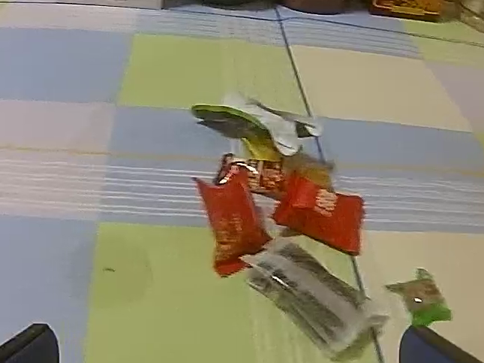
**Which side edge, left or right, would the small red candy packet at (317, 212) leave the frame through if it took the longest horizontal path out?**
left

**To move the small red candy packet at (317, 212) off the picture by the shortest route, should it be slid left or right?**
right

